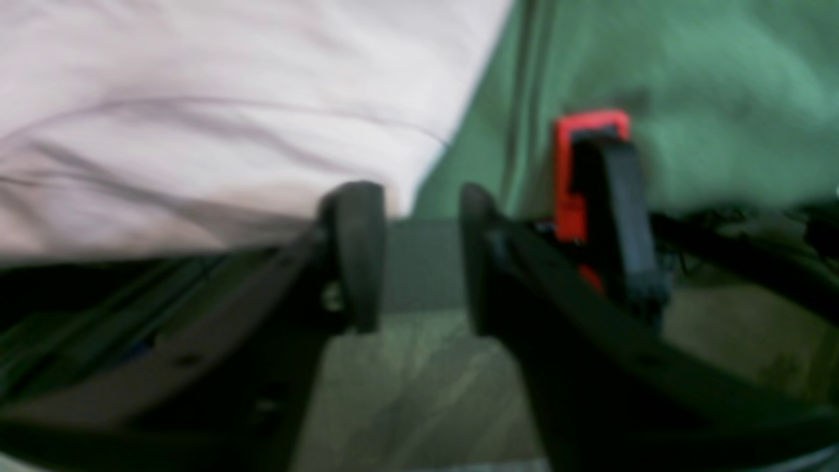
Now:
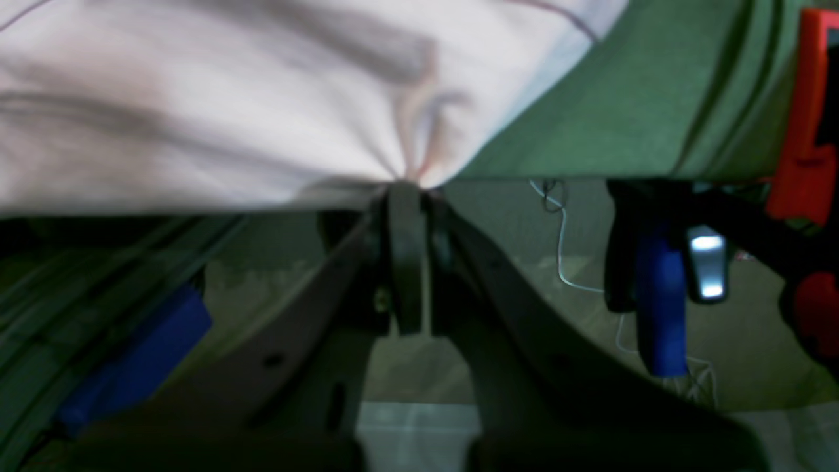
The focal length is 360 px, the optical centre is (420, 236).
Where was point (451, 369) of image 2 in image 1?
[412, 425]
